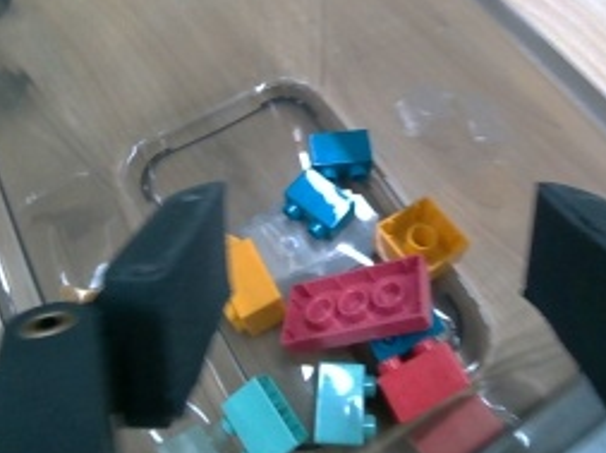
- In a horizontally flipped copy of this photo, which side would the orange-yellow brick near (250, 286) be on compared with the red flat brick near (358, 303), left or right?
- Right
- Listing the orange brick near (420, 233) and the orange-yellow brick near (250, 286) by position from left to right, someone accidentally reversed the order. Which ended up last, the orange brick near (420, 233) or the orange-yellow brick near (250, 286)?
- The orange-yellow brick
- If a marble started at the orange brick near (420, 233) and rolled straight toward the left edge of the photo, would it cross the photo's centre line?
- Yes
